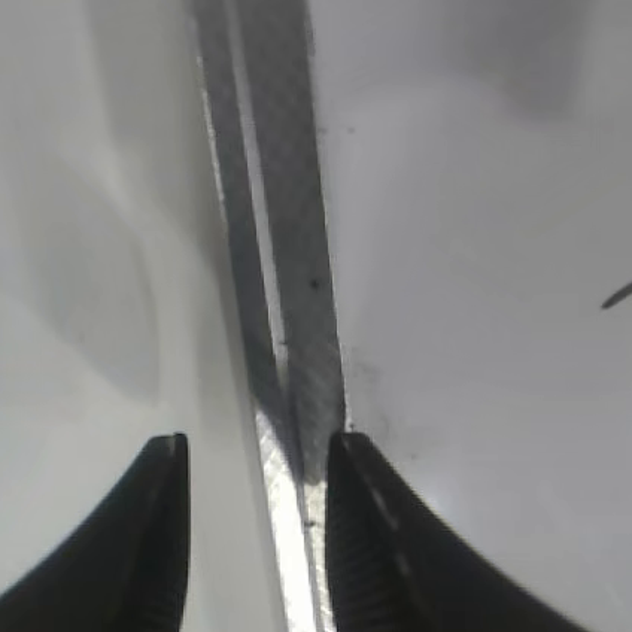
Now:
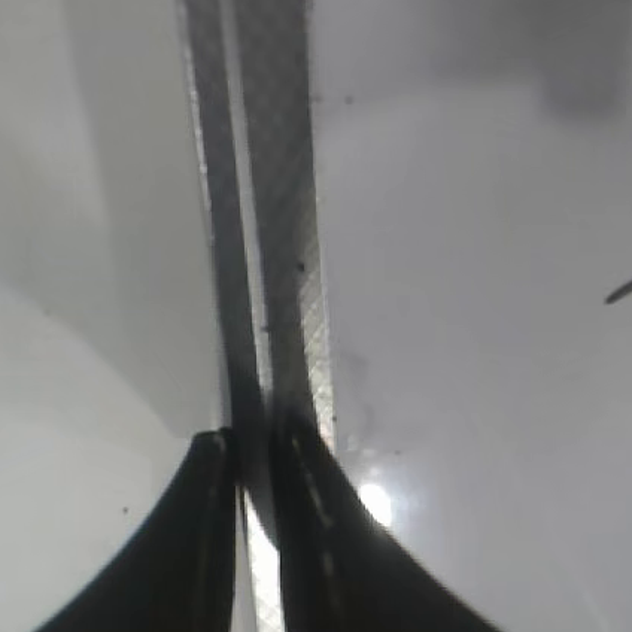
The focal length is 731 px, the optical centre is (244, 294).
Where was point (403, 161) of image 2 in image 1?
[419, 196]
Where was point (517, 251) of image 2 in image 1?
[529, 276]
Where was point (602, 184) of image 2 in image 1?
[606, 213]
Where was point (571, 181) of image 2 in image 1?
[576, 211]
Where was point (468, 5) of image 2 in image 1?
[474, 57]
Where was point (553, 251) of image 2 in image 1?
[563, 276]
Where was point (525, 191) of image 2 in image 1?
[533, 221]
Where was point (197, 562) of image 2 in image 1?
on the gripper
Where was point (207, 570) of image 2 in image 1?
on the gripper
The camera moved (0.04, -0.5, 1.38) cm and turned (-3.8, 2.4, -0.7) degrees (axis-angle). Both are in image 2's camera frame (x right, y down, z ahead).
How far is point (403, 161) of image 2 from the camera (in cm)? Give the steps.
Match in image 1: (419, 196)
Lens distortion: small
With the camera's turn undone = (419, 196) rotated by (3.8, -2.4, 0.7) degrees = (390, 149)
Disparity in x = 390 - 403 = -13 px
Pixels from centre = 390 - 244 = 146 px
Depth = (focal length × move right - pixels from centre × move ahead) / disparity = (731 × 0.04 - 146 × 1.38) / (-13) = (29.24 - 201.48) / (-13) = -172.24 / (-13) = 13.2 cm
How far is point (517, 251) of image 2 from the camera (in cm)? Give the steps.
Match in image 1: (529, 276)
Lens distortion: small
With the camera's turn undone = (529, 276) rotated by (3.8, -2.4, 0.7) degrees = (496, 231)
Disparity in x = 496 - 517 = -21 px
Pixels from centre = 496 - 244 = 252 px
Depth = (focal length × move right - pixels from centre × move ahead) / disparity = (731 × 0.04 - 252 × 1.38) / (-21) = (29.24 - 347.76) / (-21) = -318.52 / (-21) = 15.2 cm
